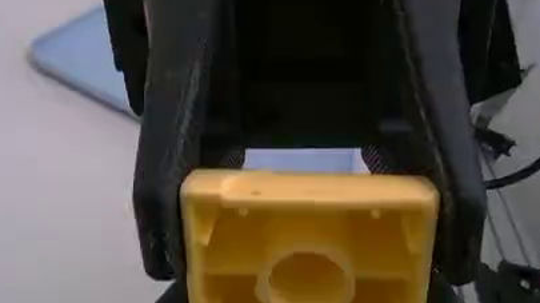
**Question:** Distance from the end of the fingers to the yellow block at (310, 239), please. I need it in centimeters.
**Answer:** 3.4 centimeters

